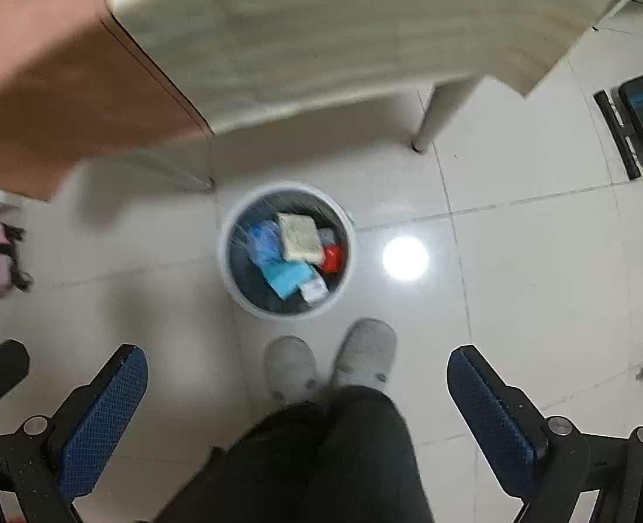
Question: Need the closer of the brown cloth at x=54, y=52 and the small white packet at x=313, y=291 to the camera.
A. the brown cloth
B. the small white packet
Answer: A

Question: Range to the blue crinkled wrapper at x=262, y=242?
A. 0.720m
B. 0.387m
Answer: A

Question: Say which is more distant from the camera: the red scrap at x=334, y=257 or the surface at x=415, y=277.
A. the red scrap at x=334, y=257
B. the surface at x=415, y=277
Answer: B

